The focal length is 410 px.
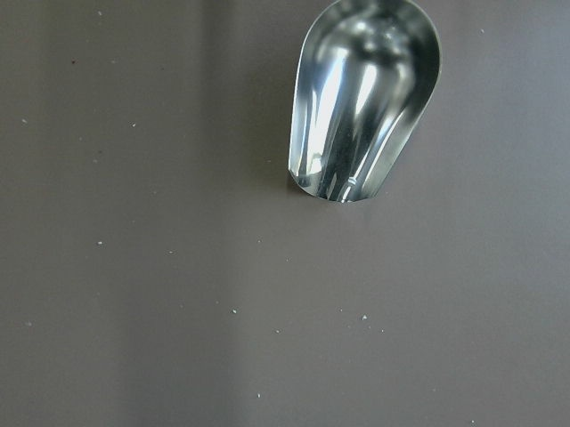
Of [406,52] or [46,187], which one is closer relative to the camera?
[406,52]

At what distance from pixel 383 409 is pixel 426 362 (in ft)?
0.164

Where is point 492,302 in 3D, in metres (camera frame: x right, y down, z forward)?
(0.162, 0.071, 0.323)

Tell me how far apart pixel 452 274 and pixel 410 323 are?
5.1 centimetres

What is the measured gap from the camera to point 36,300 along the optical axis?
12.64 inches

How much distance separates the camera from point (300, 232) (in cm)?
32.2

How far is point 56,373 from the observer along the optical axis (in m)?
0.321

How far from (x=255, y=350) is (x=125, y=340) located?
0.334 feet

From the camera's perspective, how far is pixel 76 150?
320 mm

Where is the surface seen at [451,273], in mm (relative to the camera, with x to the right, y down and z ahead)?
(129, 48, 323)

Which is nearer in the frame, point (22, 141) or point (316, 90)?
point (316, 90)

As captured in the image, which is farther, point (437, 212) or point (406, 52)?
point (437, 212)

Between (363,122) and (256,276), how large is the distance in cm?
14.2

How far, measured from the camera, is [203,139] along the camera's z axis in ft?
1.051

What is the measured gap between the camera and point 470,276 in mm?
323

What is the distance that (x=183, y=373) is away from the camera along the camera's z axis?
32.2 centimetres

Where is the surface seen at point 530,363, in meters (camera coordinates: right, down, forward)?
(0.193, 0.120, 0.324)

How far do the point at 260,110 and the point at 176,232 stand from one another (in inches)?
4.54

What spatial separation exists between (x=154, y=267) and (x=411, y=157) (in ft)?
0.714

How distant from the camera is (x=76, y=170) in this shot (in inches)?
12.61

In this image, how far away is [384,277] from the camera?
322 millimetres
